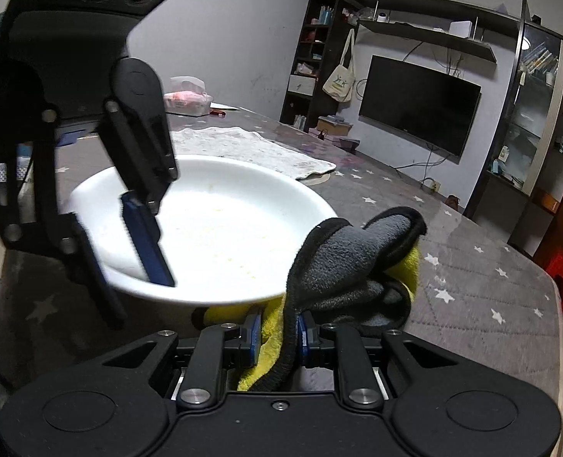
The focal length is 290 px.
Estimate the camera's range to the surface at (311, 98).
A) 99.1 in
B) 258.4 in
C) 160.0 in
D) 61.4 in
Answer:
A
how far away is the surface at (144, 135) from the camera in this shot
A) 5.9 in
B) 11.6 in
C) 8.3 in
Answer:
A
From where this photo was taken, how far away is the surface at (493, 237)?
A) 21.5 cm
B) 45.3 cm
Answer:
B
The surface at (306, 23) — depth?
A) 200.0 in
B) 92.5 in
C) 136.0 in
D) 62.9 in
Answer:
B
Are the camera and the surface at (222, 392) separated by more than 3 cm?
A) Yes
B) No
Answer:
A
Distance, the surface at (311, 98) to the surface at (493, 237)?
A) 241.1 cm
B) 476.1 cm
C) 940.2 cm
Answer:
A
